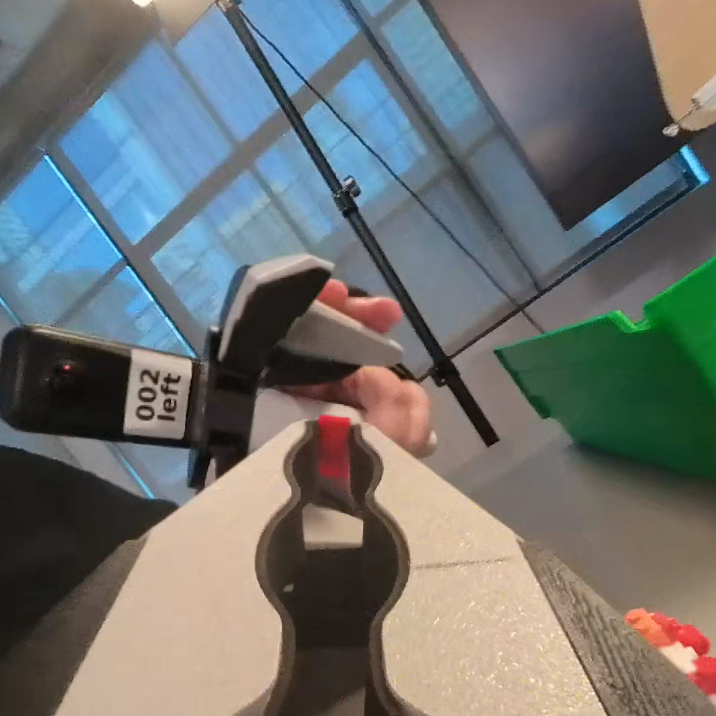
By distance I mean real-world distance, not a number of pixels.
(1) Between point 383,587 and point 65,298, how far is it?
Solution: 3.57 m
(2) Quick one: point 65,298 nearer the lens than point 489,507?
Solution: No
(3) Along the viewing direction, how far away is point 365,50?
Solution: 3.00 m
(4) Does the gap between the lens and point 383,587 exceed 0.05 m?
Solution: Yes
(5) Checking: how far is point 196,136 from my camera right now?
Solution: 3.16 m
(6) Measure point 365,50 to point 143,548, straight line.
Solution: 3.19 m
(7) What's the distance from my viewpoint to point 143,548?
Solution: 0.09 m
